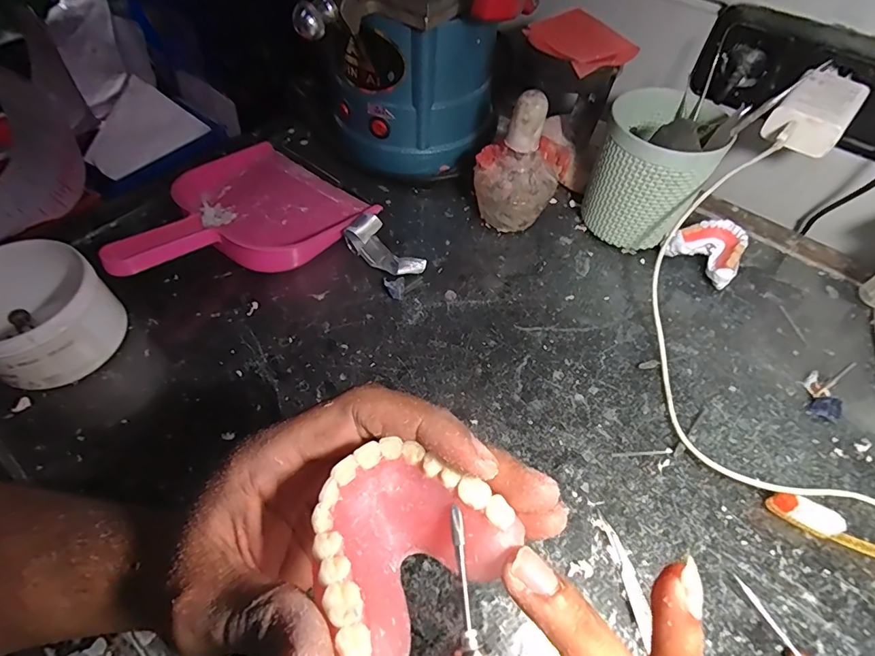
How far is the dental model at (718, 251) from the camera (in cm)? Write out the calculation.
Endpoints: (676, 231), (736, 273)
Physical size ≈ 6.7 cm
Size in pixels = √((736 - 676)² + (273 - 231)²) = 73 px
Focal length ≈ 450 px
Distance = focal length · physical size / size in pixels = 450 · 6.7 / 73 = 41.3 cm
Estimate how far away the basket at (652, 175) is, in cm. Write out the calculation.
Endpoints: (683, 92), (588, 228)
Physical size ≈ 14.7 cm
Size in pixels = √((683 - 588)² + (228 - 92)²) = 166 px
Distance = focal length · physical size / size in pixels = 450 · 14.7 / 166 = 39.8 cm
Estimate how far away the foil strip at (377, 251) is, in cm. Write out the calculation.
Endpoints: (358, 216), (421, 273)
Physical size ≈ 7.5 cm
Size in pixels = √((421 - 358)² + (273 - 216)²) = 85 px
Distance = focal length · physical size / size in pixels = 450 · 7.5 / 85 = 39.7 cm
